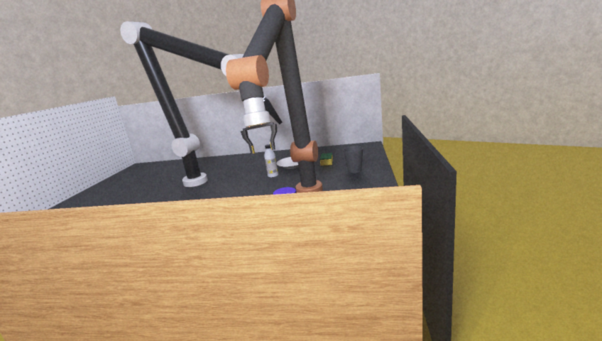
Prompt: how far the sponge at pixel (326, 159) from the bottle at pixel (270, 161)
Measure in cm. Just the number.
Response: 27

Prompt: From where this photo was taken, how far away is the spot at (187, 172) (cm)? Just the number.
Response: 152

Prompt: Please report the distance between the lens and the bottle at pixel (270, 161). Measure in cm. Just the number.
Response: 148

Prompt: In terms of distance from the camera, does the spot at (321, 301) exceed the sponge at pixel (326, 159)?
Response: no

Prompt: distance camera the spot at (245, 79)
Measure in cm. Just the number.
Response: 82

